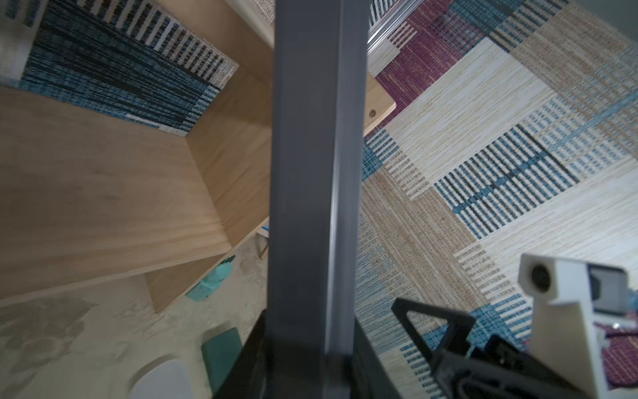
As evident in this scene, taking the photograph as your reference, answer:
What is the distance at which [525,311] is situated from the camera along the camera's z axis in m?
0.492

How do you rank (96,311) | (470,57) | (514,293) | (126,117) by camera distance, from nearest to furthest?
(96,311)
(126,117)
(514,293)
(470,57)

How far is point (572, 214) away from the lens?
18.35 inches

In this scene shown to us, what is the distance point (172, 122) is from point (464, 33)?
75.6 cm

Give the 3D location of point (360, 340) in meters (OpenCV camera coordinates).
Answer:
(0.017, 0.046, 0.075)

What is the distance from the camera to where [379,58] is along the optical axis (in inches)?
26.22

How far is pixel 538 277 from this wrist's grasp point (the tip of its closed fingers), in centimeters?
19.9

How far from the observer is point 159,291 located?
1.288 ft

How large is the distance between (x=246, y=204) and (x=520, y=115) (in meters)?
0.633

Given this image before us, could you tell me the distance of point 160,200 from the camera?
0.267 metres

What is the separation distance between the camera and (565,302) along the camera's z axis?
6.46 inches

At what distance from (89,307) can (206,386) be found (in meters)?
0.218

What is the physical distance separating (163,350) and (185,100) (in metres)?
0.460

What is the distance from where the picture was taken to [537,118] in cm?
49.7

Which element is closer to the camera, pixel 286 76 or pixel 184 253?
pixel 286 76

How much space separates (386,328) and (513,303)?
0.298 metres

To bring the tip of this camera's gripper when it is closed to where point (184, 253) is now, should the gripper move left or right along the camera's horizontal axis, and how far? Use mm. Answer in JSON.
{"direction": "left", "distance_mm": 139}

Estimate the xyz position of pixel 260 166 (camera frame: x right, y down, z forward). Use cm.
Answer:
(-6.5, -3.5, 29.9)

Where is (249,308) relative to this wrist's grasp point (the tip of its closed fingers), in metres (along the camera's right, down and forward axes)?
(-0.140, 0.205, 0.436)

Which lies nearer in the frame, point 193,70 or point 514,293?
point 193,70

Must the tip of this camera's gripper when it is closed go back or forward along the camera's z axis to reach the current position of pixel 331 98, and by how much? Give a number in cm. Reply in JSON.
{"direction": "back", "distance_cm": 3.2}

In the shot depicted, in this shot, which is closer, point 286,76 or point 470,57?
point 286,76

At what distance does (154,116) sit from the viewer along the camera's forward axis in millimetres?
492

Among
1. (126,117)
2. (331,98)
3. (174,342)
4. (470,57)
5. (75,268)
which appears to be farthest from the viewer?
(470,57)

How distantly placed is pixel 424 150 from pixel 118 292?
27.98 inches

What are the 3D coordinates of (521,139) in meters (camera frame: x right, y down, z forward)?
(0.486, -0.117, 0.507)

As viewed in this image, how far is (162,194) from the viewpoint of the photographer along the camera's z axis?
0.275 m
